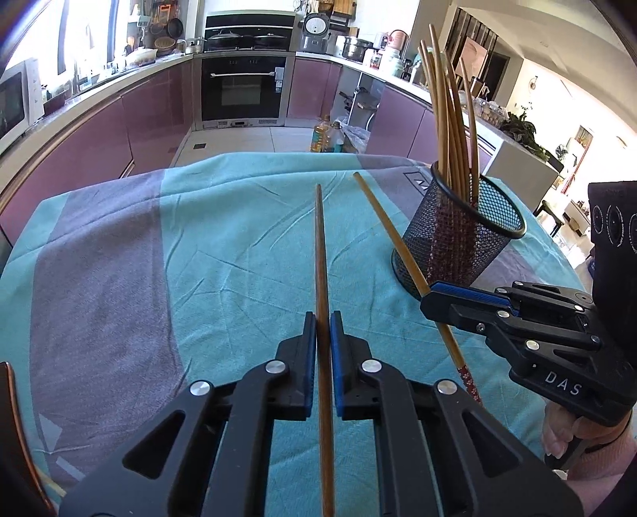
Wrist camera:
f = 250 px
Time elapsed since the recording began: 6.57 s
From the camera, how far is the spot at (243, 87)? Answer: 1.72 m
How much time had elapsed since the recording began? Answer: 6.57 seconds
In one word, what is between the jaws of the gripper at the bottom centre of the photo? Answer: Chopstick
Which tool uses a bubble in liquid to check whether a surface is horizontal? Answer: A spirit level
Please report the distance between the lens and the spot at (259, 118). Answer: 2.02 m
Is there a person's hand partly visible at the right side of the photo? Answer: Yes, part of a hand can be seen there.
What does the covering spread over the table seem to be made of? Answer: Fabric
